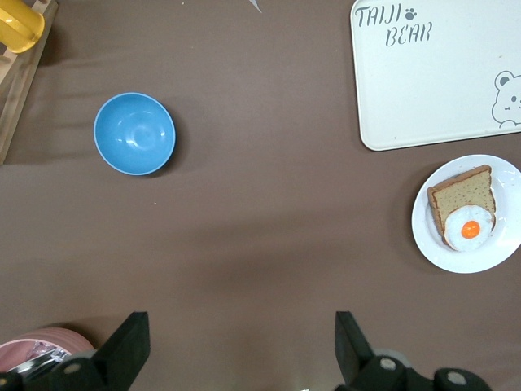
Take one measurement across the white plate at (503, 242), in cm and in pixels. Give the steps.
Actual size ≈ 22.4 cm
Opposite edges: (466, 156), (466, 272)
Apparent size = 272 - 156 = 116 px
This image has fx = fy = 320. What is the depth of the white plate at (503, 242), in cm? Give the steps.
Distance = focal length × actual size / apparent size = 320 × 22.4 / 116 = 61.8 cm
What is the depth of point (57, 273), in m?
0.614
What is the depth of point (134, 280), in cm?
61.7
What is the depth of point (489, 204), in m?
0.576
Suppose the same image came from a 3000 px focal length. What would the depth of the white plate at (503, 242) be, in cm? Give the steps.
Distance = focal length × actual size / apparent size = 3000 × 22.4 / 116 = 579.3 cm
